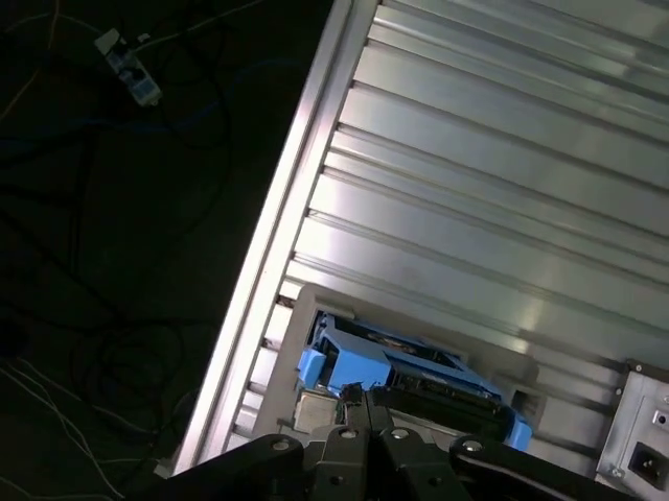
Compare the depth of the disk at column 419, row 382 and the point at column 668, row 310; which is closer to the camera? The disk at column 419, row 382.
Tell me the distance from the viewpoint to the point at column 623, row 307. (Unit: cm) 35.9 cm.
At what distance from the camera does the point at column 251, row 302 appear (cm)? 35.8 cm.
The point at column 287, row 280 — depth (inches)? 14.1 in.
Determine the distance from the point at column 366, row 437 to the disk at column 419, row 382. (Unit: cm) 9.9 cm.
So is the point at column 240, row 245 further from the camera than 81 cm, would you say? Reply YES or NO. YES.
